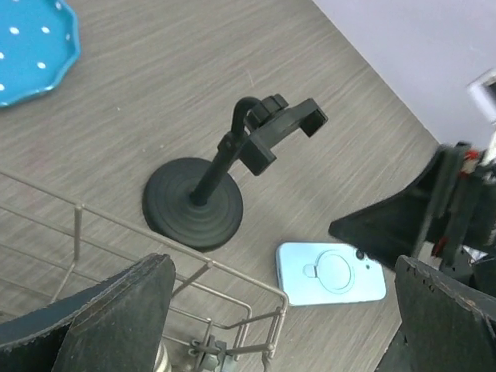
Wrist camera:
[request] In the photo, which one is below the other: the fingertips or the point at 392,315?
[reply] The point at 392,315.
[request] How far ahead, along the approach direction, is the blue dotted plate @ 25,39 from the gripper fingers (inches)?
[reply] ~13 in.
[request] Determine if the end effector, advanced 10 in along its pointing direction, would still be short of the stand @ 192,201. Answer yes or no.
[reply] No.
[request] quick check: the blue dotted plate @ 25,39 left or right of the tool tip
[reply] Left.
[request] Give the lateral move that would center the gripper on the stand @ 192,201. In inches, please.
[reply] Left 4 in.
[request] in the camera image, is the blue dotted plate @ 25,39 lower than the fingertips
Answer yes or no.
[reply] No.
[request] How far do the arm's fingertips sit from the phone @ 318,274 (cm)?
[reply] ~33 cm.
